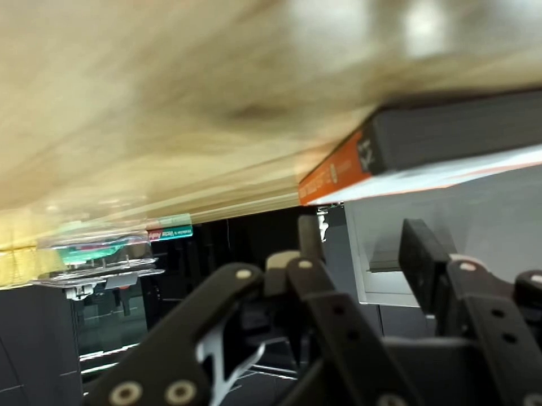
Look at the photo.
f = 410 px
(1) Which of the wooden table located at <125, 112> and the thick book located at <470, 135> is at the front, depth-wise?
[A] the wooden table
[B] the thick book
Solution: A
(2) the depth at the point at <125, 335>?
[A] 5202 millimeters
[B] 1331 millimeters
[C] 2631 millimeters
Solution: A
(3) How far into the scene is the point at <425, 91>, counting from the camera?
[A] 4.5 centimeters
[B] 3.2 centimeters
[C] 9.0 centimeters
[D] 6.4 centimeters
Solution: C
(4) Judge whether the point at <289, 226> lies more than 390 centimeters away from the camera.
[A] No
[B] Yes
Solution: A
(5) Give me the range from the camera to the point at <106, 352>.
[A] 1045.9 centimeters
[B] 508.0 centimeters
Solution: B
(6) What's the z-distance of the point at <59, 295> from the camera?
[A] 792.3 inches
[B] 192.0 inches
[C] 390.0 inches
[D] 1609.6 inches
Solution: B
